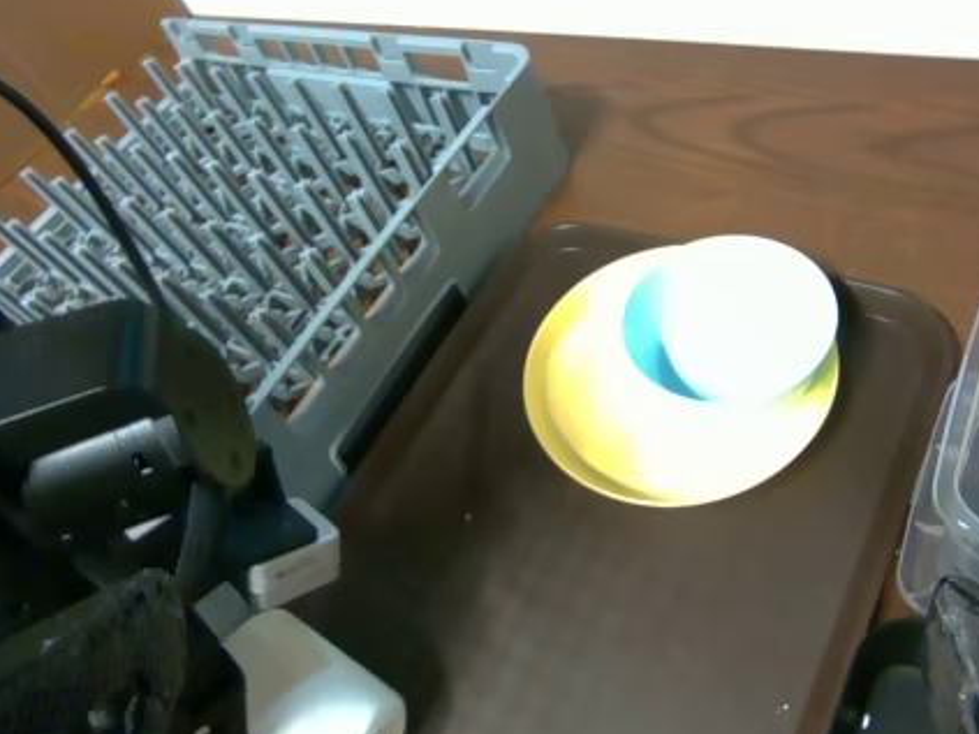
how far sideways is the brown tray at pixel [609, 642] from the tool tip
Looks like 1.3 inches right.
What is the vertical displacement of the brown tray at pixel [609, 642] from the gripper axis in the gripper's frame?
You need 8.5 inches down.
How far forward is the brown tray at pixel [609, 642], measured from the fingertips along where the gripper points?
The brown tray at pixel [609, 642]: 8.6 inches.
